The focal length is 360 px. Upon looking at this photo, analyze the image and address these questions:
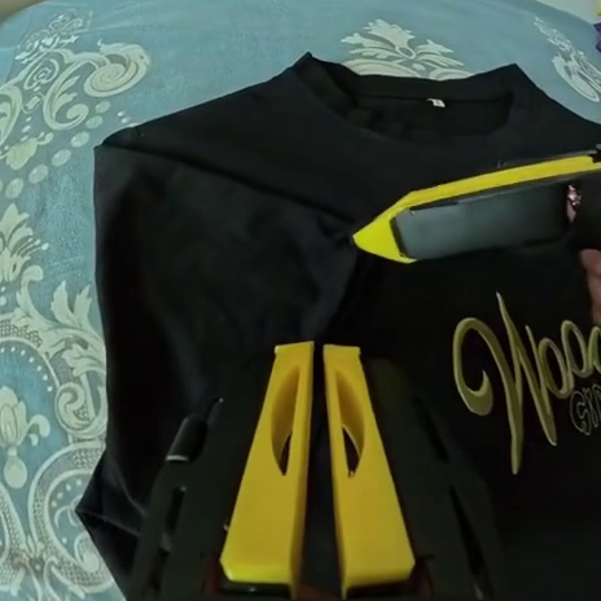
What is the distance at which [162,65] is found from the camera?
43.5 cm

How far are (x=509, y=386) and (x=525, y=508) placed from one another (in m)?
0.110

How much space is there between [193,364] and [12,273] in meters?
0.227

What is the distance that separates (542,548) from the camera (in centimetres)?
22.3

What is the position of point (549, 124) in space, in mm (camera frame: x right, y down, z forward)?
(368, -282, 449)

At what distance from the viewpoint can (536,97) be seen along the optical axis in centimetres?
45.9

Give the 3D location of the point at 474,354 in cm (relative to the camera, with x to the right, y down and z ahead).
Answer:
(15.5, 4.4, 29.9)

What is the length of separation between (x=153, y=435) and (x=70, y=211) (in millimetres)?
251

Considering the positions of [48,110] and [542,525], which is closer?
[542,525]

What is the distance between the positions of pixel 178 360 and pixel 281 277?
109 mm

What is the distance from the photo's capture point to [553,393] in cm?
28.6

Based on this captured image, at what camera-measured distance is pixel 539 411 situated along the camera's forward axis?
279 millimetres

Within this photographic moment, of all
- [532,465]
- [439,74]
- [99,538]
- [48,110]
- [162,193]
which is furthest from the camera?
[439,74]

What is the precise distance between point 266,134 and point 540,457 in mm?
419

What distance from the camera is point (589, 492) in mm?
248

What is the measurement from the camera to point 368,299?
31.0 cm

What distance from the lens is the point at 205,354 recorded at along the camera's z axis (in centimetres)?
27.6

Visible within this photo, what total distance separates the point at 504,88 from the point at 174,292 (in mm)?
539

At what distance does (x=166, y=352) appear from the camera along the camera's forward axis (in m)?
0.272

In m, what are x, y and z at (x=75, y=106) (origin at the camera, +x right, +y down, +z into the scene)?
(-0.294, -0.266, 0.402)

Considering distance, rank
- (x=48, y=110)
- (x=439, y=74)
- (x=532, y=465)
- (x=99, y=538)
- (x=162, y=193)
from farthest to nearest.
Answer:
(x=439, y=74)
(x=48, y=110)
(x=162, y=193)
(x=532, y=465)
(x=99, y=538)

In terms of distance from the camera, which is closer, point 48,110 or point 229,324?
point 229,324

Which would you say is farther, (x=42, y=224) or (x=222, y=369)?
(x=42, y=224)
